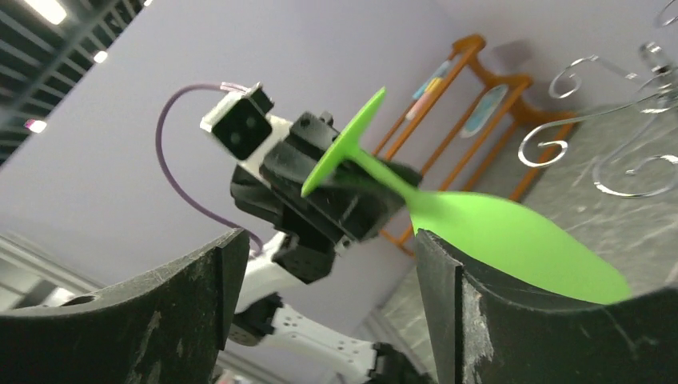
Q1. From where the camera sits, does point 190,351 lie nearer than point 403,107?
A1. Yes

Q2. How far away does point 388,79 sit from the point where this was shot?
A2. Estimated at 0.861 m.

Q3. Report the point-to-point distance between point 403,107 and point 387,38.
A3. 0.172 m

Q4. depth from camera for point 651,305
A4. It's 0.038 m away.

